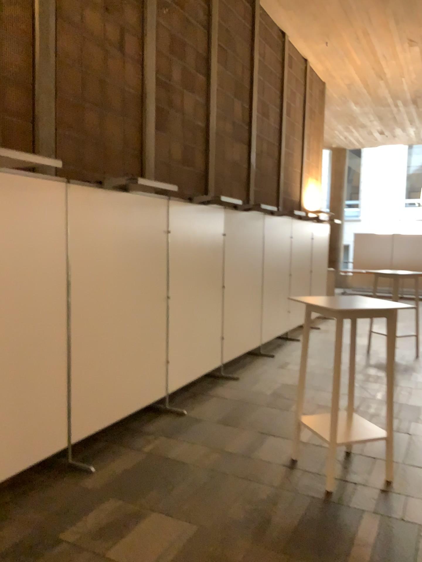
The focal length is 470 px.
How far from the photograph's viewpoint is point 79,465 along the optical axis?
3.22m

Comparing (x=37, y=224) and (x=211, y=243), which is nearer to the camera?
(x=37, y=224)

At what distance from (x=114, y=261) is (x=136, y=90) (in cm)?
161

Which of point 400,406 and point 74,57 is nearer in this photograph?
point 74,57

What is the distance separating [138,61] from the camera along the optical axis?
13.6 ft

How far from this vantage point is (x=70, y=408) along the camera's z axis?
10.6 feet

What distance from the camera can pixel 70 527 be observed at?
2.56 metres

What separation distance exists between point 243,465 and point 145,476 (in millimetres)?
680

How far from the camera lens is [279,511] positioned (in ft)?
8.97

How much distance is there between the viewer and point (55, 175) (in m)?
3.07

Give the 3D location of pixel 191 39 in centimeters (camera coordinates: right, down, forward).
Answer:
(-19, -242, 485)

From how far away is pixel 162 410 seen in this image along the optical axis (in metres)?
4.29

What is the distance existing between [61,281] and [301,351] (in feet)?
5.41

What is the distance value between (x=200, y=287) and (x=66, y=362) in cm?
187

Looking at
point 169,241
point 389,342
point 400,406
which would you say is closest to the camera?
point 389,342

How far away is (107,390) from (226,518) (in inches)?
54.1

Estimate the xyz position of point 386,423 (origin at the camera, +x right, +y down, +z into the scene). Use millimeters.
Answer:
(1194, 1007, 3193)

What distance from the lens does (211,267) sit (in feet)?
16.2

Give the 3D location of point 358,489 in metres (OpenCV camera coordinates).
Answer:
(0.94, 1.37, 3.01)

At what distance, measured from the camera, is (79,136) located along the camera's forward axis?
3.54 meters

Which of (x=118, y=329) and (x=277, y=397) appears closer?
(x=118, y=329)

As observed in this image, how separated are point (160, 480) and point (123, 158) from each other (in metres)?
2.57

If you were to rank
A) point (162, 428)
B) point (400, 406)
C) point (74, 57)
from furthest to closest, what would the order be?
1. point (400, 406)
2. point (162, 428)
3. point (74, 57)
